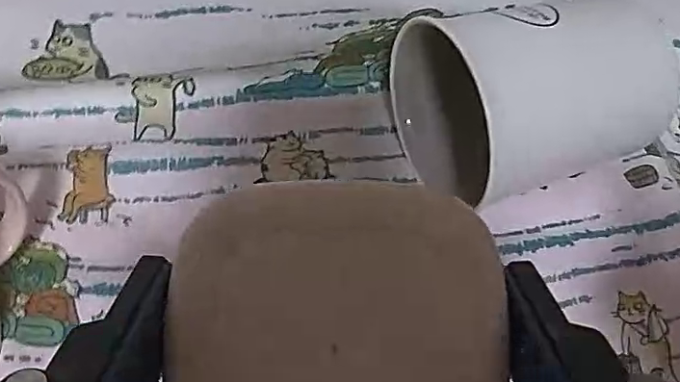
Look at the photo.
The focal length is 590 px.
Query: Suppose the arm on whichever side of the frame is closer handles the white cup seen at x=537, y=104. Is that the right-side arm?
Result: yes
Query: Sweeping the white cup seen at x=537, y=104 farther from the taupe square cup seen at x=334, y=343: fingers go on which side of the white cup seen at x=537, y=104, right or left, in the camera view?
Result: left
Query: Using top-left origin pixel coordinates, which of the white cup seen at x=537, y=104 or the taupe square cup seen at x=334, y=343 has the maximum vertical coordinate?
Result: the taupe square cup
